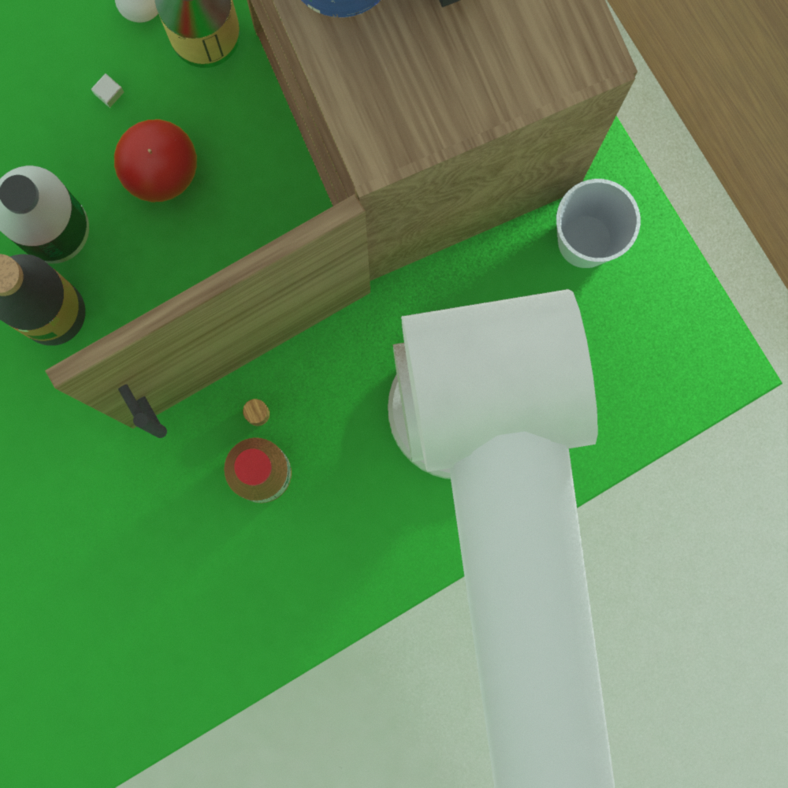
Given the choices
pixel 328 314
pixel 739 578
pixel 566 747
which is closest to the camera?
pixel 566 747

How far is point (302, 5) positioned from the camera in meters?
1.322

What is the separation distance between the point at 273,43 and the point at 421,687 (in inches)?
41.99

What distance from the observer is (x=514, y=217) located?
170.8 cm

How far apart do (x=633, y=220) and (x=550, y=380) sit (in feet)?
1.798

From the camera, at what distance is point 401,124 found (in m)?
1.315

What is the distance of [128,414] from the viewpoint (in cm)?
159.9

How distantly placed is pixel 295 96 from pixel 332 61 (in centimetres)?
27.0

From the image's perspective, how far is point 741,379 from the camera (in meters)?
1.706

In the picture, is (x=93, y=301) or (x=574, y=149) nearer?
(x=574, y=149)

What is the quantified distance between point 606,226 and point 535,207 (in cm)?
6.6

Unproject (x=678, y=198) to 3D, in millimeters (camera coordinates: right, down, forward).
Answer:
(366, -251, 2472)

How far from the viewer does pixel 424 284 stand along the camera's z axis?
5.617 ft

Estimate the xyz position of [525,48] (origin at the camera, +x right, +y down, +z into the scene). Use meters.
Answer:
(0.090, -0.237, 1.319)

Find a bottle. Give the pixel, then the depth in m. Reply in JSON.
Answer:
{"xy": [42, 214], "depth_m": 1.580}

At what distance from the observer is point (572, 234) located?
1.712 metres

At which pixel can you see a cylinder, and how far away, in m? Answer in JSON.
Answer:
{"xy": [256, 412], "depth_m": 1.668}

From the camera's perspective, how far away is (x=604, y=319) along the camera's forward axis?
171.0 centimetres

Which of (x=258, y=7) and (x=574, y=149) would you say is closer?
(x=574, y=149)
